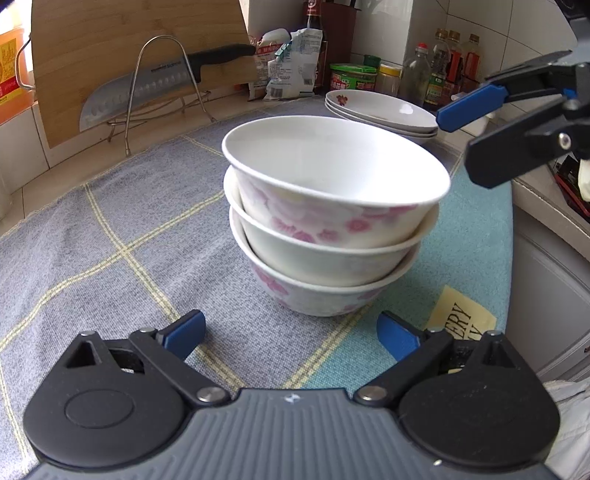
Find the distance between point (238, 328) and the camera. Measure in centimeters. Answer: 14.8 cm
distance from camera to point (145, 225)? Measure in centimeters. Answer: 20.1 cm
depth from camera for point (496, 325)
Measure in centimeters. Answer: 15.7 cm
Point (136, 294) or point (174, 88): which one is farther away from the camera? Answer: Point (174, 88)
